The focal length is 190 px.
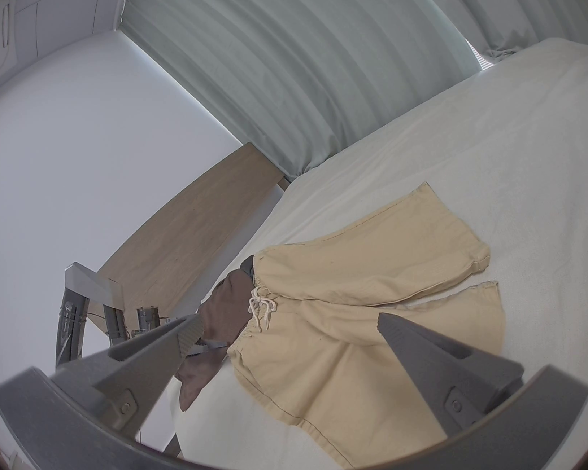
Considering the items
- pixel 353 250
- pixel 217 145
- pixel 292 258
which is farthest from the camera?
pixel 217 145

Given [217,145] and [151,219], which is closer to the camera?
[151,219]

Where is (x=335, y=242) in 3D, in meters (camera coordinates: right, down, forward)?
(0.094, 0.018, 0.419)

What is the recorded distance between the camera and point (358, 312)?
23.2 centimetres

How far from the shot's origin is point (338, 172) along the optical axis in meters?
0.826

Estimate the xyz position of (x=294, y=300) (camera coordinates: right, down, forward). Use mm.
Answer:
(0, 122, 341)

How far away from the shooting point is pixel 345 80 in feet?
2.641

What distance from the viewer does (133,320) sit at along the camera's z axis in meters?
0.660

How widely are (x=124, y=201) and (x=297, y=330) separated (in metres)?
1.109

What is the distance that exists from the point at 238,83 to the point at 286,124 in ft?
1.498

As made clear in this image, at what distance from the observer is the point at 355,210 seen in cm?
47.3

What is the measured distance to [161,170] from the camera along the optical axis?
0.959 m

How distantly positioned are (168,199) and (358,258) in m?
1.086

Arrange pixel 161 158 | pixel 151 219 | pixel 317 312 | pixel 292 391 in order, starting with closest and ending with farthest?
pixel 292 391 → pixel 317 312 → pixel 151 219 → pixel 161 158

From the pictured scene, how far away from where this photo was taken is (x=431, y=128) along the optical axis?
0.470m

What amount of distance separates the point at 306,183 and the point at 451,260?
97.5 cm

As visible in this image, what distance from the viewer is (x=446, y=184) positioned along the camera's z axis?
0.289 meters

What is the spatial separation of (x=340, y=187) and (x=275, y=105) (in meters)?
0.838

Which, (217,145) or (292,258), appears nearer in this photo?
(292,258)

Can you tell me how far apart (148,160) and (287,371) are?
129.2cm

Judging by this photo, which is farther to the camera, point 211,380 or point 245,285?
point 245,285

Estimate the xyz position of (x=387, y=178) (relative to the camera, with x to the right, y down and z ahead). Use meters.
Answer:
(0.257, -0.150, 0.467)

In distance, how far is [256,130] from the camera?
1.270 meters
